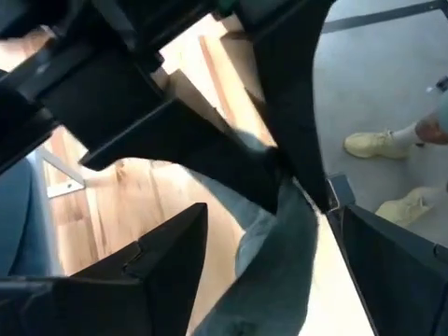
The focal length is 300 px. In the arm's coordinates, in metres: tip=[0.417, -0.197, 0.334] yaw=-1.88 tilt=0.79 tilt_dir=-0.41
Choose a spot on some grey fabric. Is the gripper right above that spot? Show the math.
Grey fabric: pixel (274, 261)
Spot straight below the gripper: (276, 223)
Error right in the picture ≈ -0.001 m
Error up in the picture ≈ -0.014 m
Picture right, in the arm's axes = (cos(yaw), sin(yaw)) = (cos(-1.88), sin(-1.88)) = (-0.304, -0.953)
Picture up, in the arm's axes = (-sin(yaw), cos(yaw)) = (0.953, -0.304)
Move = error right × picture right + error up × picture up = -0.001 × (-0.304, -0.953) + (-0.014) × (0.953, -0.304) = (-0.013, 0.005) m
New position = tip + move = (0.417, -0.197) + (-0.013, 0.005) = (0.404, -0.192) m
Length of the move = √((-0.013)² + 0.005²) = 0.014 m
Lined up (within 0.02 m)? 0.014 < 0.02, so yes
